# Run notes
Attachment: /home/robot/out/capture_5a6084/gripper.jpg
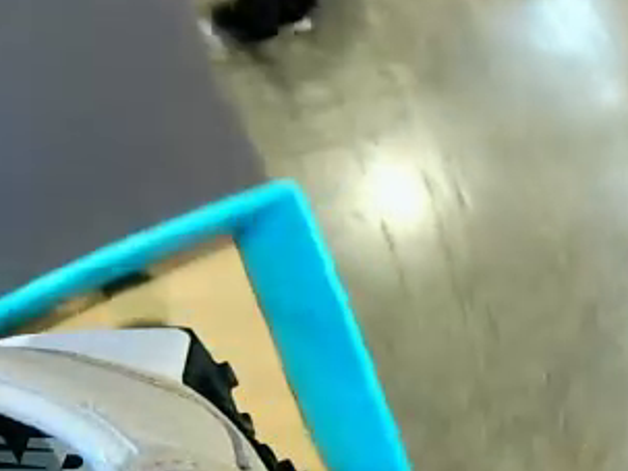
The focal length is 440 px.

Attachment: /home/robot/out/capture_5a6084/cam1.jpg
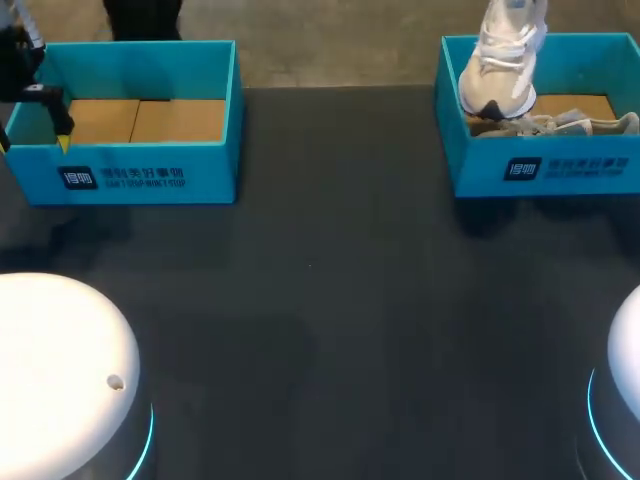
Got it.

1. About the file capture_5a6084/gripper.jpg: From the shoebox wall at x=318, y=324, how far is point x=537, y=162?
2.01m
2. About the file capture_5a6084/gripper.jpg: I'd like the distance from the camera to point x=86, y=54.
0.37m
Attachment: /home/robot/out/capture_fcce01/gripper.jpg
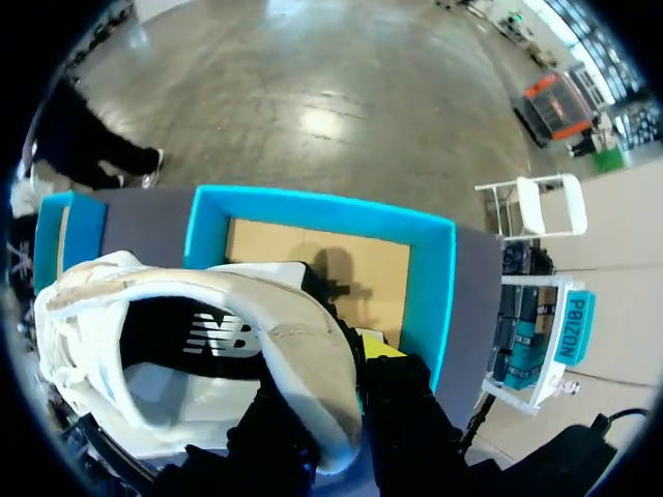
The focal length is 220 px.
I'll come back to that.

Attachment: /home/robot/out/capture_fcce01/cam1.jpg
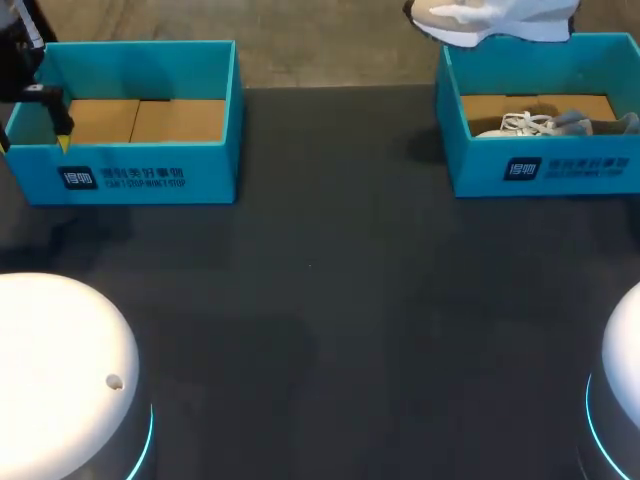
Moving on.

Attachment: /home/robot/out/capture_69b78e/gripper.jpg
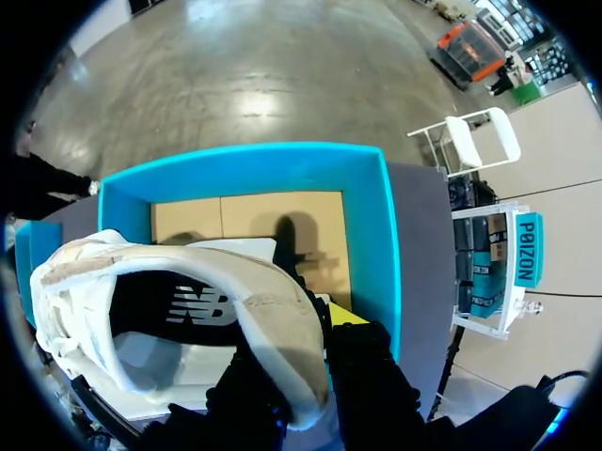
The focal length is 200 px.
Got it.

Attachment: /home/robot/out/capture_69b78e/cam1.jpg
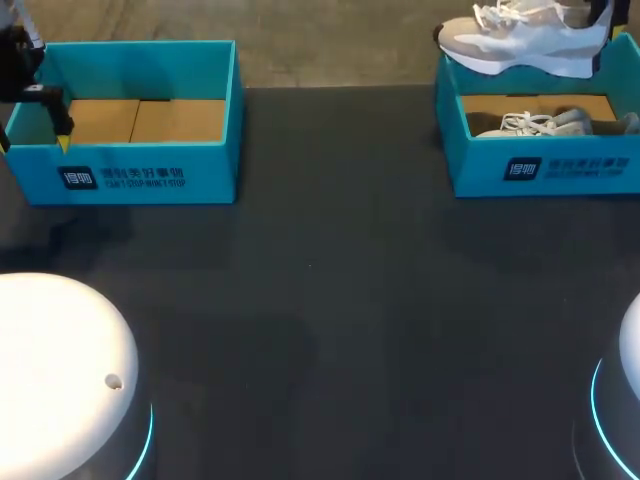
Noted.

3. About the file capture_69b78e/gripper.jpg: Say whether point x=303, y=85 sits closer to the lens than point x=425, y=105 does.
yes
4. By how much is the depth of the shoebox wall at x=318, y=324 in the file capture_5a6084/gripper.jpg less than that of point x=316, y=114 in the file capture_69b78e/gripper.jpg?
0.88m
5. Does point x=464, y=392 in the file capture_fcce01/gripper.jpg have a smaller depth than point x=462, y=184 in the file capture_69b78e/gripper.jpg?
yes
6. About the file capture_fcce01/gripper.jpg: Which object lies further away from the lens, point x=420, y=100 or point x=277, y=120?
point x=420, y=100
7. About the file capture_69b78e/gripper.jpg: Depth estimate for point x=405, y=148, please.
1.36m
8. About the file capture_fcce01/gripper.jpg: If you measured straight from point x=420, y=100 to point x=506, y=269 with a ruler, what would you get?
1.52m
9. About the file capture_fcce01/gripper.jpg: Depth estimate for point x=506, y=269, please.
1.27m
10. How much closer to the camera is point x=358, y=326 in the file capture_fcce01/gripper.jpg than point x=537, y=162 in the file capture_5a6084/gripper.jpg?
1.54m
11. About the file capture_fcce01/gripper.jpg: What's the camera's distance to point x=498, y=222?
1.39m
